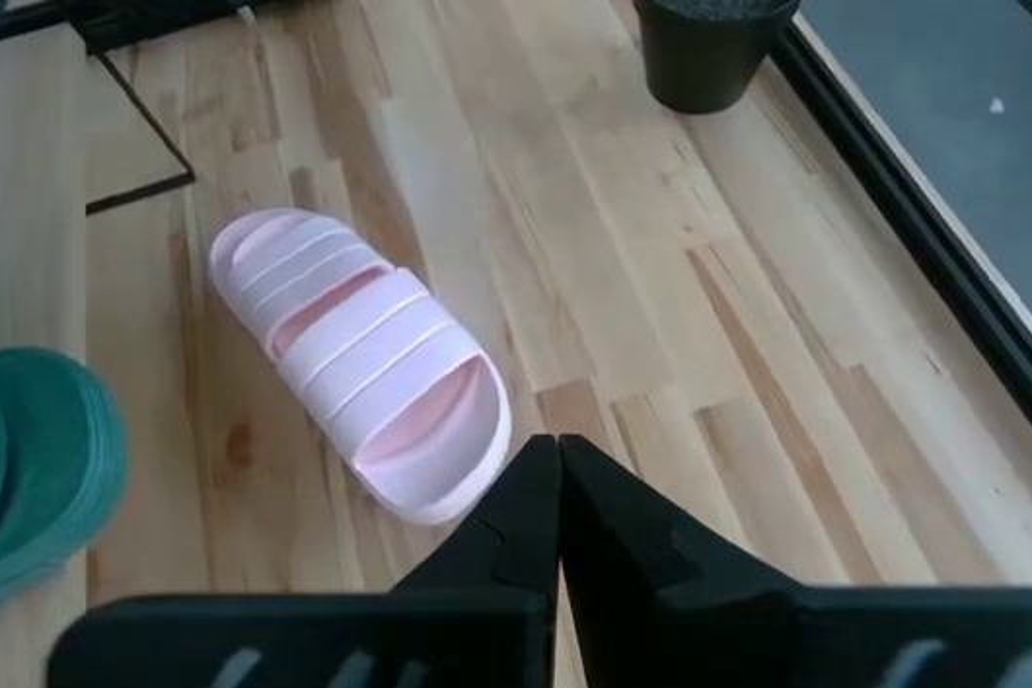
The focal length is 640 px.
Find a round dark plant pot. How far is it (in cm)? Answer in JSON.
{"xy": [709, 38], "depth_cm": 43.5}
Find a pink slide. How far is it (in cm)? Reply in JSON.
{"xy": [384, 367], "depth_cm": 34.1}
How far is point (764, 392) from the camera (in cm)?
40.8
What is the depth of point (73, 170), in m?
0.348
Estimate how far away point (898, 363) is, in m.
0.408
